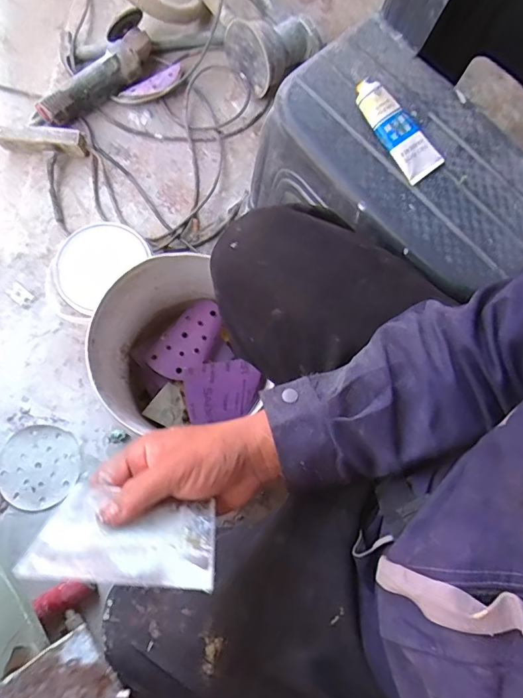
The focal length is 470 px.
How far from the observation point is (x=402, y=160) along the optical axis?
23.02 inches

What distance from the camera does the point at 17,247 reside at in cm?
90.2

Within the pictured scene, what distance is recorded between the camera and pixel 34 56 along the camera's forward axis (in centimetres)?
100.6

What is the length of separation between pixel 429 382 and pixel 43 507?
0.692 meters

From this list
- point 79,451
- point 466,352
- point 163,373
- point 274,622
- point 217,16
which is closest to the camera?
point 466,352

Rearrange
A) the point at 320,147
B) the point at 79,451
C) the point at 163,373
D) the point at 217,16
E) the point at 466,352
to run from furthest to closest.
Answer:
the point at 217,16 → the point at 79,451 → the point at 163,373 → the point at 320,147 → the point at 466,352

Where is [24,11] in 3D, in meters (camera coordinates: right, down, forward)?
(-0.527, -0.748, 1.027)

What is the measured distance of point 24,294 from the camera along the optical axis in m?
0.871

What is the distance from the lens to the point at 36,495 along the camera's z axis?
79.7cm

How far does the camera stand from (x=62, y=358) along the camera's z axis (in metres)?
0.852

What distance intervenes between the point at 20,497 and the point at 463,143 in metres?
0.865

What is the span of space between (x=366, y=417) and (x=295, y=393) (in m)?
0.063

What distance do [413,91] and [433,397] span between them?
17.90 inches

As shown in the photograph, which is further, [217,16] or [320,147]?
[217,16]

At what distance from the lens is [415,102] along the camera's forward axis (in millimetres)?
620

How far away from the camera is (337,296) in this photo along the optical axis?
0.464 meters

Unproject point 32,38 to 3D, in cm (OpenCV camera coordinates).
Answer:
(-50.0, -67.8, 101.2)

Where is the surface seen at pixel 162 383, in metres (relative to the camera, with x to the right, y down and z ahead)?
(-0.158, 0.056, 0.745)

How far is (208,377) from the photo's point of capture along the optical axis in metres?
0.725

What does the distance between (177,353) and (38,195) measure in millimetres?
473

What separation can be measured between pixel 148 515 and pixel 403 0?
0.715 meters

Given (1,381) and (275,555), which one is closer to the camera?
(275,555)

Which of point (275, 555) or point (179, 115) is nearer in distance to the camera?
point (275, 555)
